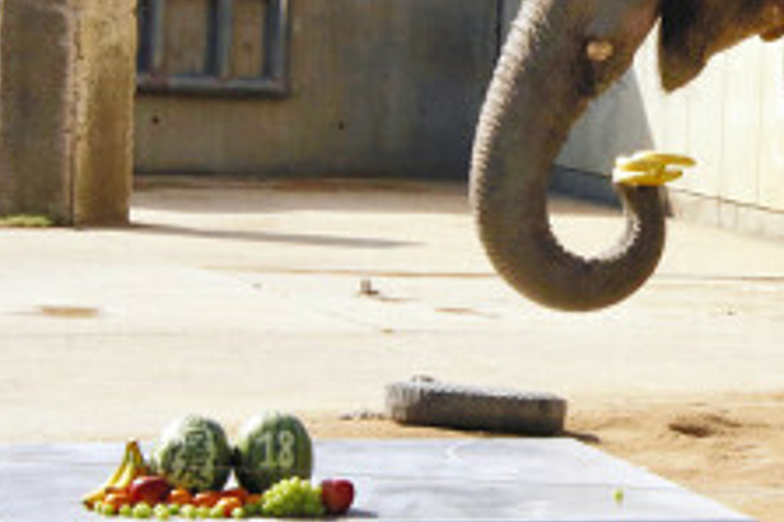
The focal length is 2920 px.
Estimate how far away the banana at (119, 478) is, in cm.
726.2
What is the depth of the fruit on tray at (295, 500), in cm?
707.6
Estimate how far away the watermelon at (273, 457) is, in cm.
739.1
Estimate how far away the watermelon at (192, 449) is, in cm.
734.0
